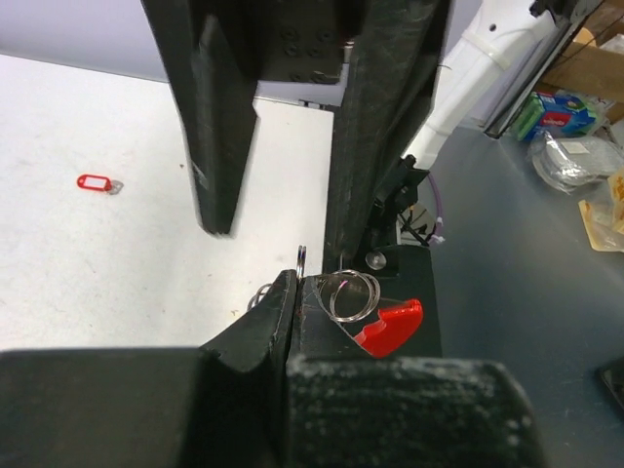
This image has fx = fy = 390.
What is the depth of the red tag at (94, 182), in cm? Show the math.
Physical size ≈ 5.0 cm
Edges: (77, 180), (111, 185)
Size in the image = √((111 - 77)² + (185 - 180)²) = 34 px
Depth = focal length × physical size / size in the image = 390 × 5.0 / 34 = 57.4 cm
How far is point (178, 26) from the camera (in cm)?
11.5
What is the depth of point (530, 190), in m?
0.687
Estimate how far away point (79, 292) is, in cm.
46.5
